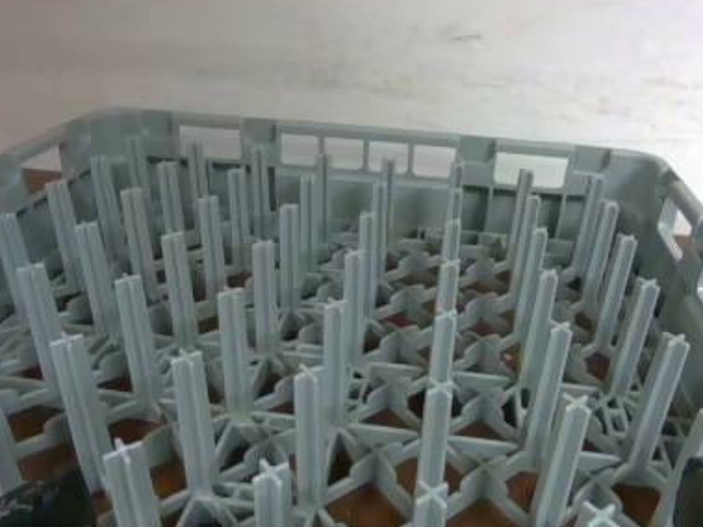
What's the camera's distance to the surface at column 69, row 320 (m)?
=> About 0.403 m
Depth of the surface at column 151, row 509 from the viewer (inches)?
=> About 8.9 in
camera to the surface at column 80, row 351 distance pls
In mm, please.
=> About 260 mm
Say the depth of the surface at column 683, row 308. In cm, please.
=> About 37.3 cm
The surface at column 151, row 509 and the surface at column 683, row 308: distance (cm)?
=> About 33.0 cm
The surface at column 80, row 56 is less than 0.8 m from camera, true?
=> Yep
